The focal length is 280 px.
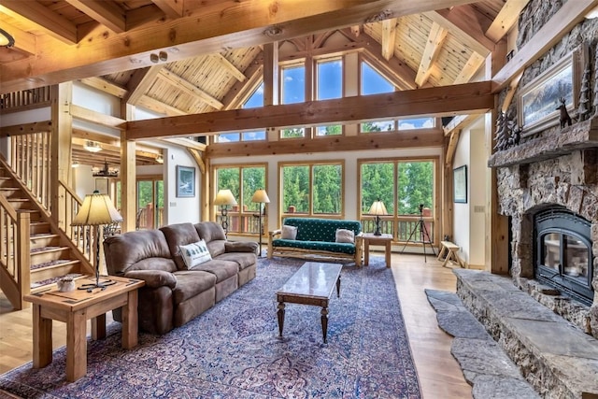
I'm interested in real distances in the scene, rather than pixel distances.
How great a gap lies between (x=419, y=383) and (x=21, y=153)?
21.5 feet

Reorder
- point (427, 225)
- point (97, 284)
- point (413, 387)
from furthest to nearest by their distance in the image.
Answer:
point (427, 225), point (97, 284), point (413, 387)

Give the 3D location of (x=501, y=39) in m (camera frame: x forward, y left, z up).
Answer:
(3.46, -2.54, 2.00)

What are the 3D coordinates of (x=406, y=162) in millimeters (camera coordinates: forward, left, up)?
(6535, -2554, 885)

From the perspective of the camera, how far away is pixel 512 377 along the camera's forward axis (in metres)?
2.01

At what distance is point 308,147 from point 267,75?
2484mm

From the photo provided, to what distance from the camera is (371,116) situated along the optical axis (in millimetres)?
4113

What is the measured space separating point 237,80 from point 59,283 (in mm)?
6702

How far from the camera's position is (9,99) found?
4797 millimetres

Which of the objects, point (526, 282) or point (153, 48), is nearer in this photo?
point (153, 48)

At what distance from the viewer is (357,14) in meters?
1.90

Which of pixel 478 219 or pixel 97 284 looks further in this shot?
pixel 478 219

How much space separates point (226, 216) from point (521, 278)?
6456mm

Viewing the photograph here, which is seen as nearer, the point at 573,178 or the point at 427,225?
the point at 573,178

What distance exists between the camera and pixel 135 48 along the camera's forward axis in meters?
2.44

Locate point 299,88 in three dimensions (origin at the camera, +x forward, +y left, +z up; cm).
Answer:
(714, -1, 288)

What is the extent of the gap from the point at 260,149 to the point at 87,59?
4.89m

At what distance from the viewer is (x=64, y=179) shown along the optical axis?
4402mm

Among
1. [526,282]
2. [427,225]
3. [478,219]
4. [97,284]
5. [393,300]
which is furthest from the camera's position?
[427,225]

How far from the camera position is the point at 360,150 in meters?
6.68

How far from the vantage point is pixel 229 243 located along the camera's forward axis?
4566 millimetres

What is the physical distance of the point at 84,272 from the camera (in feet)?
13.5

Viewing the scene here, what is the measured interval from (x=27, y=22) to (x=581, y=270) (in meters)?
5.39
